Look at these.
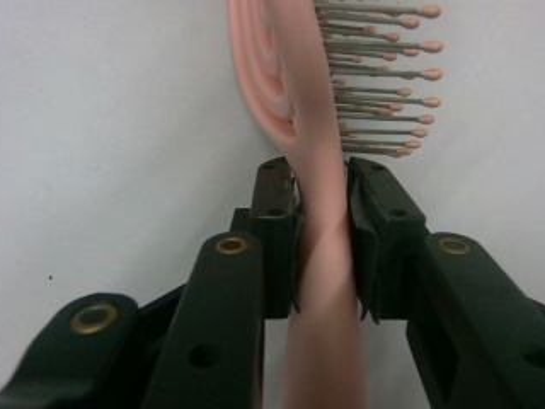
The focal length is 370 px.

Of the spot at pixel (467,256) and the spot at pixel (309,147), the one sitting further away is the spot at pixel (309,147).
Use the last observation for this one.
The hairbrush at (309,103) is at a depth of 9 cm.
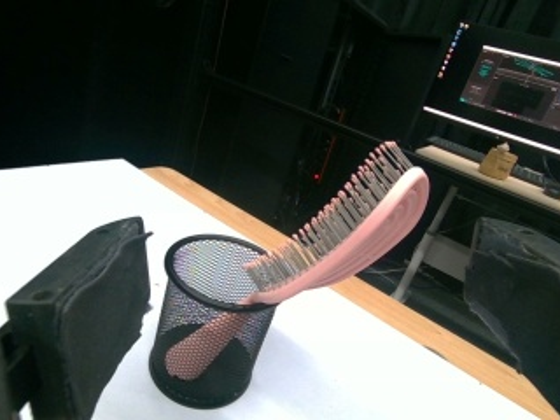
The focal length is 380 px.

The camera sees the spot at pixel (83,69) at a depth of 118 cm.
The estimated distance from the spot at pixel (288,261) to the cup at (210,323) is 7 cm.
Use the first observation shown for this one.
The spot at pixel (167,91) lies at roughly 12 cm from the camera.
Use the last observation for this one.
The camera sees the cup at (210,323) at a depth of 24 cm.
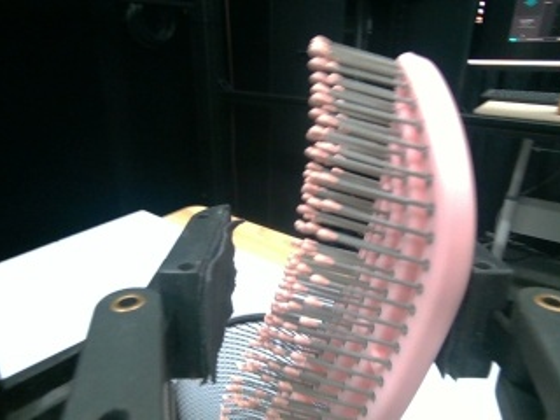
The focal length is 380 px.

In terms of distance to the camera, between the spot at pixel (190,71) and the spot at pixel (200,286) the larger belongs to the spot at pixel (190,71).
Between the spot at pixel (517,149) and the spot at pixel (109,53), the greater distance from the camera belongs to the spot at pixel (517,149).
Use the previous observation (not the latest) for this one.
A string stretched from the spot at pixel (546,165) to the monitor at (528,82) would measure 30 cm.
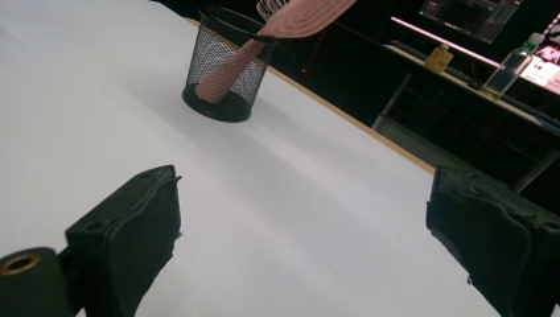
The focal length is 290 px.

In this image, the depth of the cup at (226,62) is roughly 29 cm.
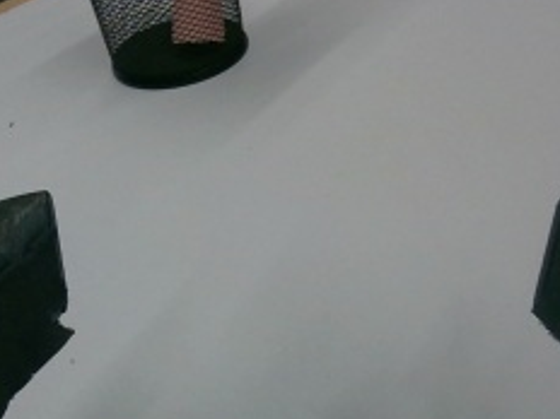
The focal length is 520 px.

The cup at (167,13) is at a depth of 29 cm.
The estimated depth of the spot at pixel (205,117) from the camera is 27 cm.
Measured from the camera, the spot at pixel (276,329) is 16 cm away.
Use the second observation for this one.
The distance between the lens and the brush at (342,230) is 22 cm.
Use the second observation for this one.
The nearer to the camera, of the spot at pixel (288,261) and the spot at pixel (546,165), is the spot at pixel (288,261).
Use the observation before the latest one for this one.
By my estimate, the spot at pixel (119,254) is 6 cm from the camera.
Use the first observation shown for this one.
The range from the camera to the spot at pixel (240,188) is 11 cm.
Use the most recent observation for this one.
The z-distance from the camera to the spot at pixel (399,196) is 20 cm.
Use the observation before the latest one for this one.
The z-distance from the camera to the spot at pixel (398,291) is 22 cm.
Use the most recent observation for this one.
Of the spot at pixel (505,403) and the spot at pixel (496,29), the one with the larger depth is the spot at pixel (496,29).
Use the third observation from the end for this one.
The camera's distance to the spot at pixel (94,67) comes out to 110 cm.
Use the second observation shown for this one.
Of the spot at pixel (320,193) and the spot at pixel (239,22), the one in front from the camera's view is the spot at pixel (239,22).
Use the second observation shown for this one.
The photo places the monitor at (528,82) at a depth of 135 cm.
